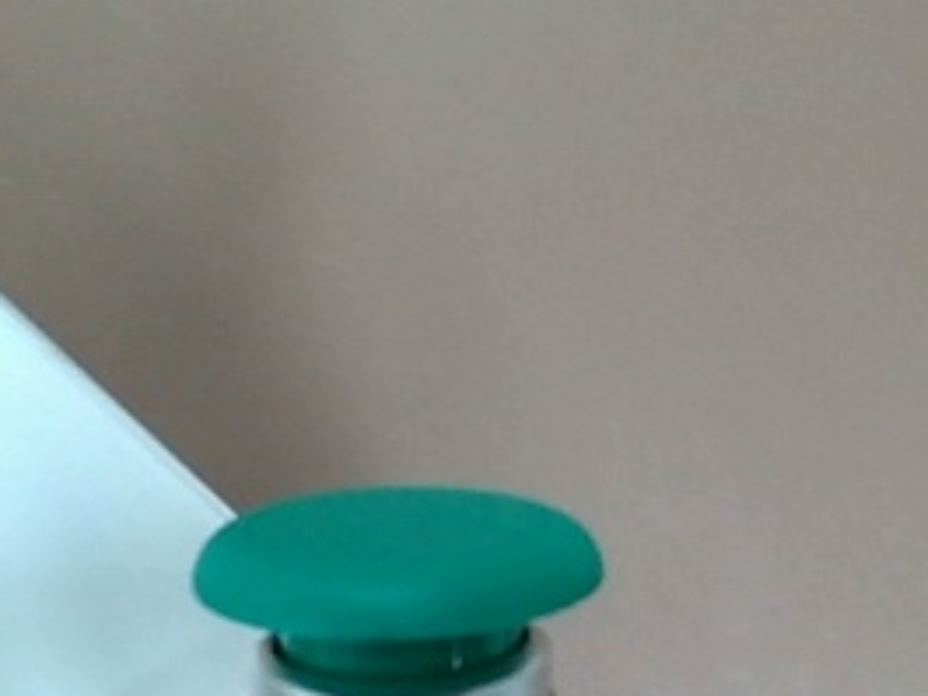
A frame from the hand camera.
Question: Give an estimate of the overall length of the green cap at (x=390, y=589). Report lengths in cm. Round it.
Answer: approx. 4 cm

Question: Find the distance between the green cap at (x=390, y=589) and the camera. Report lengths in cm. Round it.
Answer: approx. 13 cm

